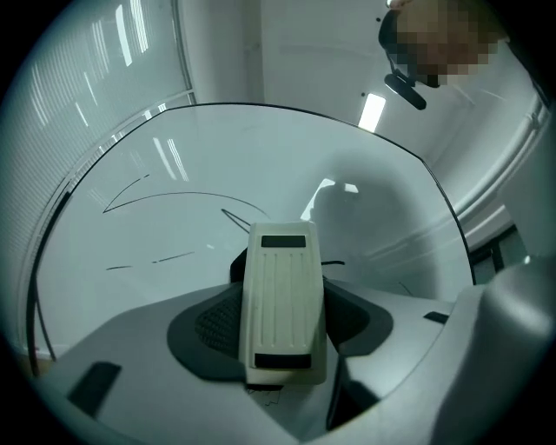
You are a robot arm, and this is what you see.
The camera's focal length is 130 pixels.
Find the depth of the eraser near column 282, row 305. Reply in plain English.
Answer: The eraser near column 282, row 305 lies at roughly 7.1 cm from the camera.
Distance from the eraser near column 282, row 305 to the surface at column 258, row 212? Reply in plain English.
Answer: From the surface at column 258, row 212 to the eraser near column 282, row 305 it is 10.5 cm.
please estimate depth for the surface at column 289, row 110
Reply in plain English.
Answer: The camera's distance to the surface at column 289, row 110 comes out to 36.8 cm.
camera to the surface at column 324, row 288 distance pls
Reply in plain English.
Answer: Measured from the camera, the surface at column 324, row 288 is 7.7 cm away.
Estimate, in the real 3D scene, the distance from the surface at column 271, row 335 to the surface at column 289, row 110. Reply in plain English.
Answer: Going straight from the surface at column 271, row 335 to the surface at column 289, row 110 covers 53.6 cm.
